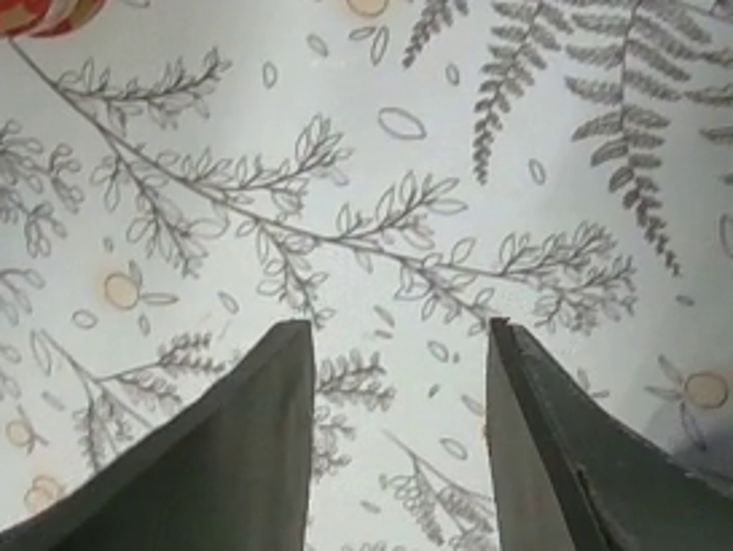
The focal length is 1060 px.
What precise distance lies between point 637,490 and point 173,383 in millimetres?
184

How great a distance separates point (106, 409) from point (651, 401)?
13.3cm

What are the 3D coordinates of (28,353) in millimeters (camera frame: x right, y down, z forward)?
(-84, 19, 268)

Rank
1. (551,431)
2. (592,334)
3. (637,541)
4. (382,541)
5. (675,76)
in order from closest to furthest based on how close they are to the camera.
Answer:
(637,541) < (551,431) < (675,76) < (592,334) < (382,541)

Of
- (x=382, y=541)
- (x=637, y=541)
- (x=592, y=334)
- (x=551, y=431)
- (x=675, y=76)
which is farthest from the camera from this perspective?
(x=382, y=541)

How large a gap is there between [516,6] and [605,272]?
0.056 meters

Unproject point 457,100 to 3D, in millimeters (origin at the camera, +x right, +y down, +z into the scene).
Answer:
(19, -35, 211)

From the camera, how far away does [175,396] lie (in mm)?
258

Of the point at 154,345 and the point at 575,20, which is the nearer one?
the point at 575,20

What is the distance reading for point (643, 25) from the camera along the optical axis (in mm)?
195

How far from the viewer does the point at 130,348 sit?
0.844ft

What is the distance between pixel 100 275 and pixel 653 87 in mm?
135

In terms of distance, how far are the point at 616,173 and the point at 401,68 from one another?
0.048 meters

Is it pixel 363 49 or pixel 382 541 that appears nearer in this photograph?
pixel 363 49

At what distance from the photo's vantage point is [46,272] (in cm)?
25.8

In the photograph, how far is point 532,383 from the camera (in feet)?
0.378

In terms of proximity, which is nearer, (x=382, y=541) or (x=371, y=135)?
(x=371, y=135)

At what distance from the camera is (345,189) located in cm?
22.6

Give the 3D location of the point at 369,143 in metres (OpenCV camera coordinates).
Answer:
(0.001, -0.028, 0.220)

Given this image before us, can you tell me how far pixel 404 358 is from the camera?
23.5 cm

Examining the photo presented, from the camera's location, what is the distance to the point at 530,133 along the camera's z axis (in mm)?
209

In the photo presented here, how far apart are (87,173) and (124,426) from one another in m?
0.064

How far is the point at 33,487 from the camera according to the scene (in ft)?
0.925
